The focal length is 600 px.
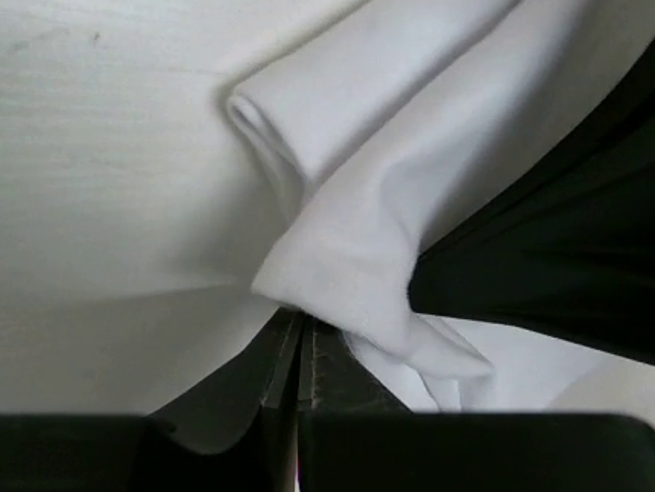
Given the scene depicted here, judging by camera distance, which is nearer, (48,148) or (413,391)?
(48,148)

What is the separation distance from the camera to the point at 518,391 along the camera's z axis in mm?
233

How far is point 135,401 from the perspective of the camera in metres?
0.157

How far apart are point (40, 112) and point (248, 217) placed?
5.6 centimetres

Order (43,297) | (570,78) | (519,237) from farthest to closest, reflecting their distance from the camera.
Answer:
(570,78)
(519,237)
(43,297)

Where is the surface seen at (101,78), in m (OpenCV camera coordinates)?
(-0.045, -0.033, 0.119)

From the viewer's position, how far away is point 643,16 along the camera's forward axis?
0.617 feet

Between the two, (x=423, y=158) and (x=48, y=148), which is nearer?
(x=48, y=148)

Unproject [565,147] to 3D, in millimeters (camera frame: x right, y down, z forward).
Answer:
(61, -25, 153)

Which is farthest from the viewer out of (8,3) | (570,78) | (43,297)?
(570,78)

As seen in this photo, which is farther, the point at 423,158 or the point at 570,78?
the point at 570,78

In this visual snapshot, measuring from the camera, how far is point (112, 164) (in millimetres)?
127

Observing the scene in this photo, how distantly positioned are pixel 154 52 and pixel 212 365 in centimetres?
8.7

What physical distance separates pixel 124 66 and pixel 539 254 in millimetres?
107

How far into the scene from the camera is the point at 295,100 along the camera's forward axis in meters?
0.140

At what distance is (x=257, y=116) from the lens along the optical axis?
0.137 metres

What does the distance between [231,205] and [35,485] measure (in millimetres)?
120

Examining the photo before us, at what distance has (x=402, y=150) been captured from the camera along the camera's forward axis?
0.483ft

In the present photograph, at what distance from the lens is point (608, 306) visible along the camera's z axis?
155 millimetres

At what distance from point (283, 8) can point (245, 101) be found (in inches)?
0.89

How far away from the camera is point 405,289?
0.535ft

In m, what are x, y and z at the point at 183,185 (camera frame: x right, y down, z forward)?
(-0.033, -0.014, 0.139)

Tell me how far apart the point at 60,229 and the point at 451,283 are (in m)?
0.098
